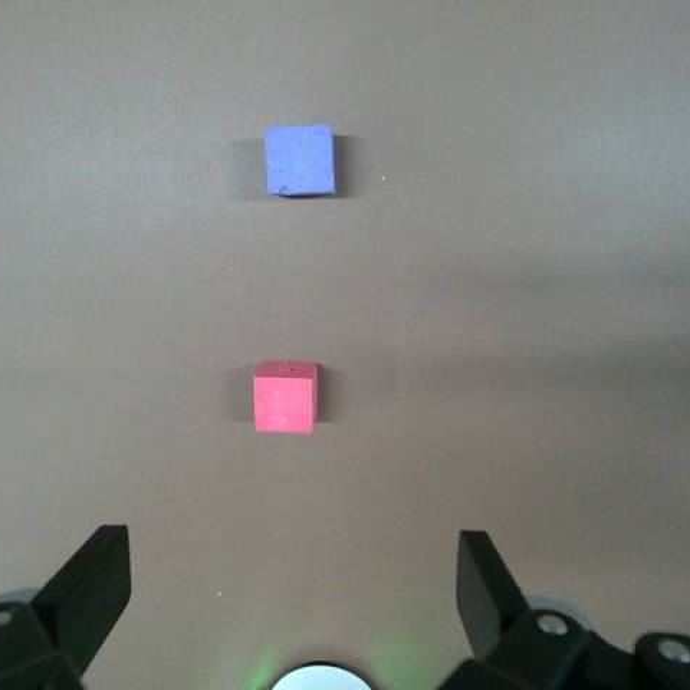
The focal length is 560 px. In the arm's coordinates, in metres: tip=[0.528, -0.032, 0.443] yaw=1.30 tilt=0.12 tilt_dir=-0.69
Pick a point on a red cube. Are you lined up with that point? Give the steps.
Red cube: at (286, 397)
Spot straight below the gripper: (340, 325)
Offset right in the image ≈ -0.054 m
Offset up in the image ≈ -0.066 m
Image right, in the arm's axes = (cos(yaw), sin(yaw)) = (cos(1.30), sin(1.30)) = (0.267, 0.964)
Image up, in the arm's axes = (-sin(yaw), cos(yaw)) = (-0.964, 0.267)
Move = offset right · image right + offset up · image up = -0.054 · (0.267, 0.964) + (-0.066) · (-0.964, 0.267) = (0.049, -0.070) m
New position = tip + move = (0.528, -0.032) + (0.049, -0.070) = (0.577, -0.102) m
Length of the move = √(0.049² + (-0.070)²) = 0.085 m
Lined up (within 0.02 m)? 0.085 ≥ 0.02, so no
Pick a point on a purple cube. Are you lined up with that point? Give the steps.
Purple cube: at (299, 158)
Spot straight below the gripper: (340, 325)
Offset right in the image ≈ -0.033 m
Offset up in the image ≈ 0.165 m
Image right, in the arm's axes = (cos(yaw), sin(yaw)) = (cos(1.30), sin(1.30)) = (0.267, 0.964)
Image up, in the arm's axes = (-sin(yaw), cos(yaw)) = (-0.964, 0.267)
Move = offset right · image right + offset up · image up = -0.033 · (0.267, 0.964) + 0.165 · (-0.964, 0.267) = (-0.168, 0.012) m
New position = tip + move = (0.528, -0.032) + (-0.168, 0.012) = (0.360, -0.020) m
Length of the move = √((-0.168)² + 0.012²) = 0.168 m
Lined up (within 0.02 m)? 0.168 ≥ 0.02, so no
